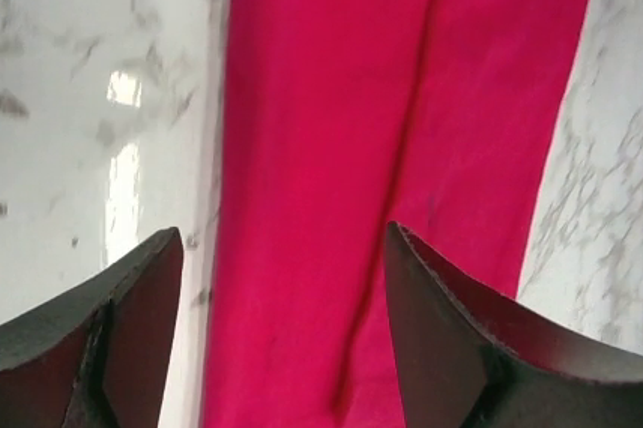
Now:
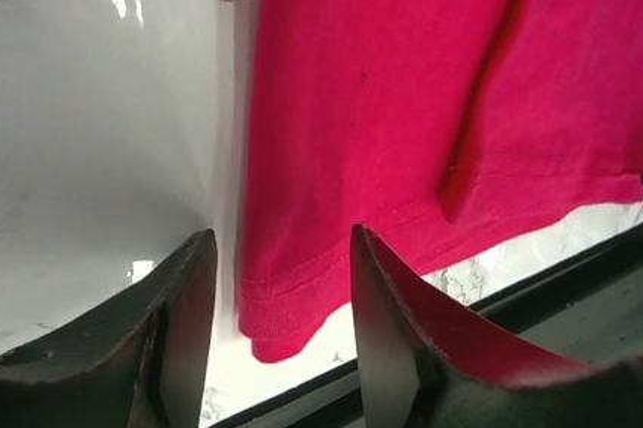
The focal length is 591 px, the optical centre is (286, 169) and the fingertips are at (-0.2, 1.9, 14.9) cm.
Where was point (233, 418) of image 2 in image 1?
out of view
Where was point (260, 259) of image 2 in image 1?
out of view
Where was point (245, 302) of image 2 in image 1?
out of view
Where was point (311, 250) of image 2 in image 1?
out of view
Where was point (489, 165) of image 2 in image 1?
[363, 389]
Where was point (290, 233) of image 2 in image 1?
out of view
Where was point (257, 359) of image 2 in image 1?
out of view
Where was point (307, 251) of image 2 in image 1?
out of view
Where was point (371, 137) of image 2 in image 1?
[281, 374]
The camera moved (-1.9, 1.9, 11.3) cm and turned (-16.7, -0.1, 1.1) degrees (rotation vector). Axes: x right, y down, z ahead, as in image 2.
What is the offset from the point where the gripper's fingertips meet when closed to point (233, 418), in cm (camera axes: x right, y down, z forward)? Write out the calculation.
In image 1: out of view, so can't triangulate
Depth by eye ≈ 19.7 cm
Right of the camera = (x − centre x) × depth ÷ focal length = (233 − 286) × 19.7 ÷ 591 = -1.8 cm
Down from the camera = (y − centre y) × depth ÷ focal length = (418 − 169) × 19.7 ÷ 591 = 8.3 cm
Offset = (right, down, depth) − fingertips = (-1.8, 8.3, 19.7) − (-0.2, 1.9, 14.9) = (-1.6, 6.4, 4.8) cm
Would closing now pinch that exact spot? no
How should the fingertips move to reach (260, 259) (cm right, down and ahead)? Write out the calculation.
In image 1: out of view, so can't triangulate
Depth by eye ≈ 15.4 cm
Right of the camera = (x − centre x) × depth ÷ focal length = (260 − 286) × 15.4 ÷ 591 = -0.7 cm
Down from the camera = (y − centre y) × depth ÷ focal length = (259 − 169) × 15.4 ÷ 591 = 2.3 cm
Offset = (right, down, depth) − fingertips = (-0.7, 2.3, 15.4) − (-0.2, 1.9, 14.9) = (-0.5, 0.4, 0.5) cm
Would closing now pinch that exact spot? yes
